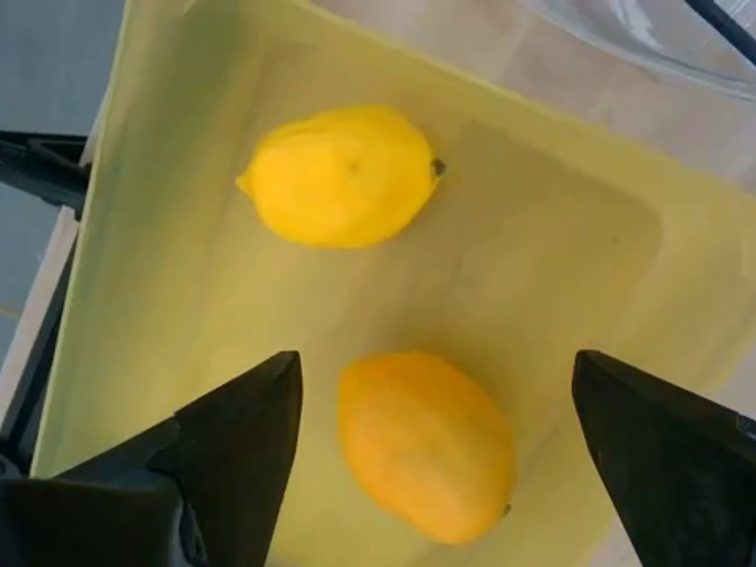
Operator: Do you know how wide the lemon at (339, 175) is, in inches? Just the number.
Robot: 2.4
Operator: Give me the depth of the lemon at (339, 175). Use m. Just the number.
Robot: 0.159
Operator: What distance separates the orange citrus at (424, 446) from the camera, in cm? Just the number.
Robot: 17.1
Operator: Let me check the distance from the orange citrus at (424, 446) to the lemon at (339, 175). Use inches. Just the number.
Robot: 3.7
